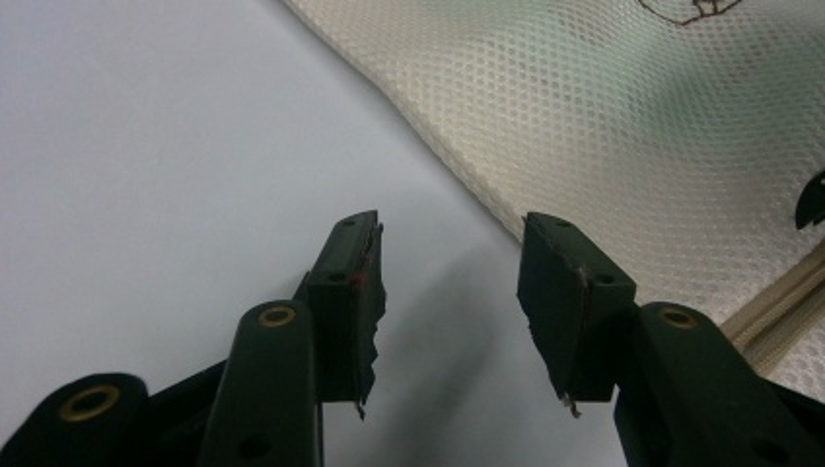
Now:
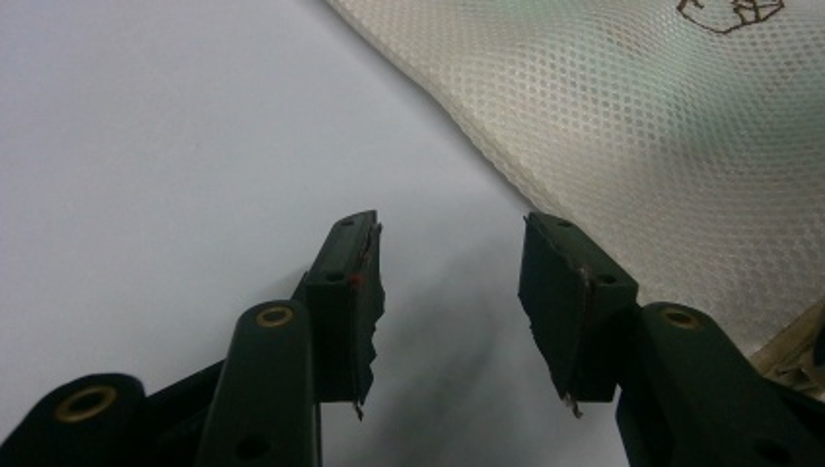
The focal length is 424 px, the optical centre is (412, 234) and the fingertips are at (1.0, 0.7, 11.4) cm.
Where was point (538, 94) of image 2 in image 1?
[485, 86]
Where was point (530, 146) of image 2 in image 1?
[475, 140]
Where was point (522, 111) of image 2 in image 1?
[469, 104]
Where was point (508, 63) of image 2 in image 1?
[455, 56]
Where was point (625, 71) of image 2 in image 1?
[577, 61]
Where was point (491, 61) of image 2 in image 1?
[438, 54]
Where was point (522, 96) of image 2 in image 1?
[469, 88]
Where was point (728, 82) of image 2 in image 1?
[684, 74]
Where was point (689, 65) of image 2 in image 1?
[646, 55]
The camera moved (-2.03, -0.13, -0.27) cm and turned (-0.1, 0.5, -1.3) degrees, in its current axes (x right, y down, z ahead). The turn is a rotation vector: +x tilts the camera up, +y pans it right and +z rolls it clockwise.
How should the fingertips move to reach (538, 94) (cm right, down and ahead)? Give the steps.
In image 1: (485, 86)
Lens distortion: small
With the camera's turn undone = (485, 86) rotated by (0.1, -0.5, 1.3) degrees = (485, 87)
Disparity in x = 485 − 538 = -53 px
Pixels from centre = 485 − 412 = 73 px
Depth = (focal length × move right − pixels from centre × move ahead) / disparity = (424 × (-2.03) − 73 × (-0.27)) / (-53) = (-860.72 − (-19.71)) / (-53) = -841.01 / (-53) = 15.9 cm
Right of the camera = (x − centre x) × depth / focal length = (538 − 412) × 15.9 / 424 = 4.7 cm
Down from the camera = (y − centre y) × depth / focal length = (94 − 234) × 15.9 / 424 = -5.2 cm
Offset = (right, down, depth) − fingertips = (4.7, -5.2, 15.9) − (1.0, 0.7, 11.4) = (3.7, -5.9, 4.5) cm
Would closing now pinch that exact spot? no
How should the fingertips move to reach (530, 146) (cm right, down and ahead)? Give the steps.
In image 1: (475, 140)
Lens distortion: small
With the camera's turn undone = (475, 140) rotated by (0.1, -0.5, 1.3) degrees = (473, 141)
Disparity in x = 473 − 530 = -57 px
Pixels from centre = 473 − 412 = 61 px
Depth = (focal length × move right − pixels from centre × move ahead) / disparity = (424 × (-2.03) − 61 × (-0.27)) / (-57) = (-860.72 − (-16.47)) / (-57) = -844.25 / (-57) = 14.8 cm
Right of the camera = (x − centre x) × depth / focal length = (530 − 412) × 14.8 / 424 = 4.1 cm
Down from the camera = (y − centre y) × depth / focal length = (146 − 234) × 14.8 / 424 = -3.1 cm
Offset = (right, down, depth) − fingertips = (4.1, -3.1, 14.8) − (1.0, 0.7, 11.4) = (3.1, -3.8, 3.4) cm
Would closing now pinch that exact spot? no
